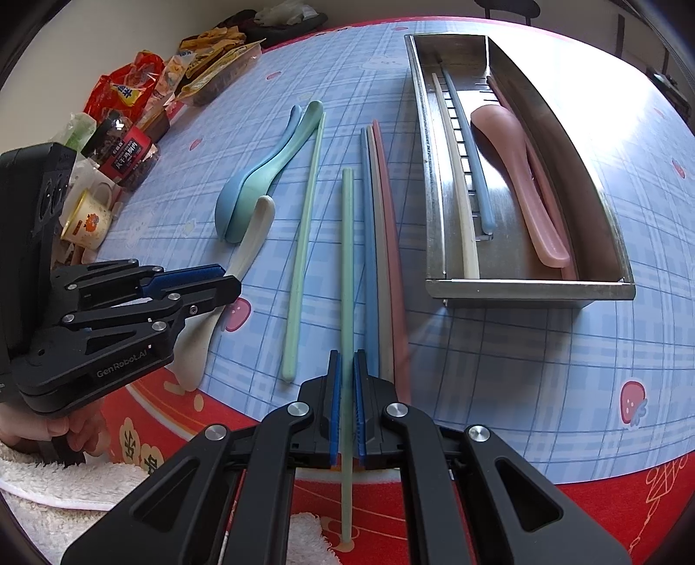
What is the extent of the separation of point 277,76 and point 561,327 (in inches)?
17.57

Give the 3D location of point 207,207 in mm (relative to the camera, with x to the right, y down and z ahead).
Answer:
(-130, -77, 219)

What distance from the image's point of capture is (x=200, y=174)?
25.1 cm

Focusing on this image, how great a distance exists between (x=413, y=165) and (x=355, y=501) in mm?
204

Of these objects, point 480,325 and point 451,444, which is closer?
point 451,444

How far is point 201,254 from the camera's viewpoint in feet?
0.650

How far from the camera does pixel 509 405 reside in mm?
100

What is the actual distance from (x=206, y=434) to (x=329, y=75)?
0.358 metres

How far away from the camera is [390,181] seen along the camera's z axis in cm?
16.3

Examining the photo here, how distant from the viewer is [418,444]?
0.063 metres

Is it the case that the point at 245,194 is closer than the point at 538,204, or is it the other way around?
the point at 538,204

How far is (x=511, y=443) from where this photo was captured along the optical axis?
93mm

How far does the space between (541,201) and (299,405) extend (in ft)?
0.537

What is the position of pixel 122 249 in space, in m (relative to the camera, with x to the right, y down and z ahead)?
(-0.310, -0.055, 0.271)

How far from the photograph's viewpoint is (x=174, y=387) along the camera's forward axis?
0.164 m

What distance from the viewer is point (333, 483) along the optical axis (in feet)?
0.368

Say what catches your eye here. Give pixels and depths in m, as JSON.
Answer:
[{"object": "metal tray", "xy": [521, 289], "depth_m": 0.080}, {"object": "green chopstick", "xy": [348, 261], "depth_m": 0.150}, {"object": "bench", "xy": [521, 370], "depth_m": 0.104}]

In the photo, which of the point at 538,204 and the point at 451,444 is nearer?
the point at 451,444
